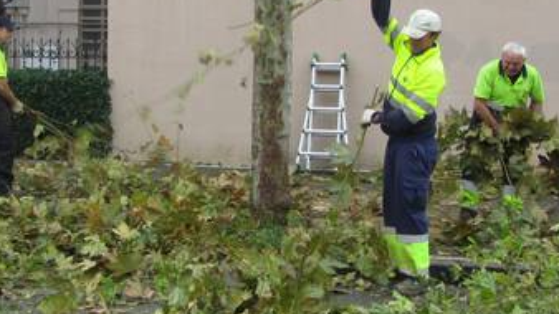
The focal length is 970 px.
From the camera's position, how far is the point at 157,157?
9153 mm

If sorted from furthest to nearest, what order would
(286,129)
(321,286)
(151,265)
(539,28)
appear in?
(539,28) > (286,129) > (151,265) > (321,286)

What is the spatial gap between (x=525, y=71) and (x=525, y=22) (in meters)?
4.44

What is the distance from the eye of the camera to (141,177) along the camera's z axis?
866cm

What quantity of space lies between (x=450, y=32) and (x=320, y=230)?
249 inches

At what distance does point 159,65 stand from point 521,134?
663 cm

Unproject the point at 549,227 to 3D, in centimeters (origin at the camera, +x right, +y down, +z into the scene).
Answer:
(214, 55, 794)

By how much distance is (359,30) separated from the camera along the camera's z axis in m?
13.1

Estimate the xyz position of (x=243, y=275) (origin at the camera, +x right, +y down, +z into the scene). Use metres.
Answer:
(-0.19, 0.63, 5.19)

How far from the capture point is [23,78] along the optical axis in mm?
13539

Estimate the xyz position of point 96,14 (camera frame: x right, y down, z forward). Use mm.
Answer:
(-3083, -2413, 16083)

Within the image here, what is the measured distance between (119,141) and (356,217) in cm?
659

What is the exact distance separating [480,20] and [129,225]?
6.79 m

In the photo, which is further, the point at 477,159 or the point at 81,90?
the point at 81,90

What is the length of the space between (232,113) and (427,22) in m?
6.93

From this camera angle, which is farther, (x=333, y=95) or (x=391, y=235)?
(x=333, y=95)

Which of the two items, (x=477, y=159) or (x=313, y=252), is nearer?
(x=313, y=252)

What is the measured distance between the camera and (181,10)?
44.0 feet

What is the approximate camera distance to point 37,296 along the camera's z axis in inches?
247

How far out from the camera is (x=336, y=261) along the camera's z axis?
655cm

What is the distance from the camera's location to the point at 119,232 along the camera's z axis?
7.09m

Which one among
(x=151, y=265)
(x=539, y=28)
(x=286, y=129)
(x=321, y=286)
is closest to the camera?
(x=321, y=286)

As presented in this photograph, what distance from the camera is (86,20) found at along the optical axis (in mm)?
16045
